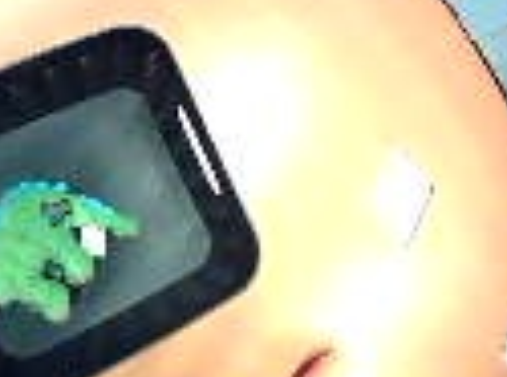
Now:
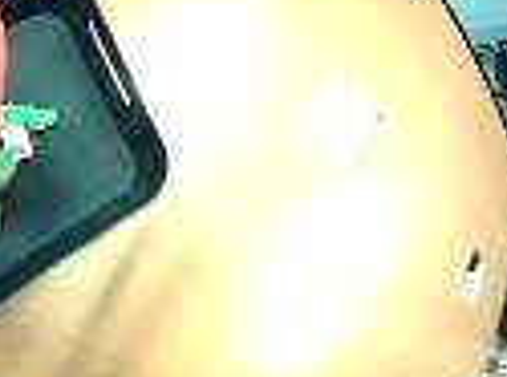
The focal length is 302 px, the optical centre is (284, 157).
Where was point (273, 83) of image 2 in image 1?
[339, 162]
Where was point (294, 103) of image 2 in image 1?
[357, 181]
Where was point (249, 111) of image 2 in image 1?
[317, 191]
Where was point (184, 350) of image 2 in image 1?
out of view
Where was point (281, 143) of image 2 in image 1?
[345, 221]
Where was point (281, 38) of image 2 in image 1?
[345, 118]
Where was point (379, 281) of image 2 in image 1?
[428, 351]
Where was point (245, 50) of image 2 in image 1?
[313, 131]
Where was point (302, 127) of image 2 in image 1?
[364, 205]
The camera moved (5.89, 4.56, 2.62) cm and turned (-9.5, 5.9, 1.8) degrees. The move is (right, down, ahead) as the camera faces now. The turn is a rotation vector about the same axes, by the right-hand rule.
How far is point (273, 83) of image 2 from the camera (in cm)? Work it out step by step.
Match in image 1: (339, 162)
Lens distortion: small
With the camera's turn undone = (339, 162) rotated by (9.5, -5.9, -1.8) degrees = (307, 111)
Parallax in x = 307 - 273 = 34 px
Pixels from centre = 307 - 284 = 23 px
Depth = (focal length * move right - pixels from centre * move ahead) / parallax = (302 * 5.89 - 23 * 2.62) / 34 = (1778.78 - 60.26) / 34 = 1718.52 / 34 = 50.5 cm
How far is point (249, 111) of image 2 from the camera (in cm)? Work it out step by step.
Match in image 1: (317, 191)
Lens distortion: small
With the camera's turn undone = (317, 191) rotated by (9.5, -5.9, -1.8) degrees = (286, 140)
Parallax in x = 286 - 249 = 37 px
Pixels from centre = 286 - 284 = 2 px
Depth = (focal length * move right - pixels from centre * move ahead) / parallax = (302 * 5.89 - 2 * 2.62) / 37 = (1778.78 - 5.24) / 37 = 1773.54 / 37 = 47.9 cm
